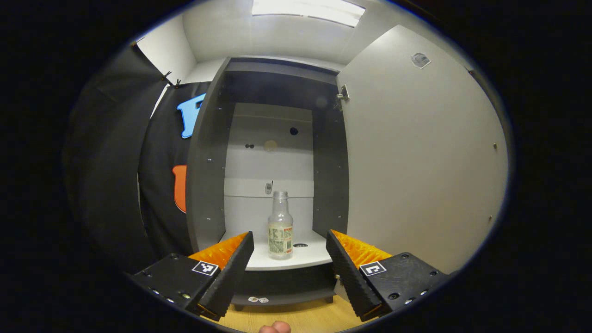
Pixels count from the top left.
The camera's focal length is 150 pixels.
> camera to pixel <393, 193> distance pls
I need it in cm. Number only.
20.2
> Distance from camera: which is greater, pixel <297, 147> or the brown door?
brown door not visible
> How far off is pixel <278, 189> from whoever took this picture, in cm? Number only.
53.3
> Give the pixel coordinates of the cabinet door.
<416, 175>
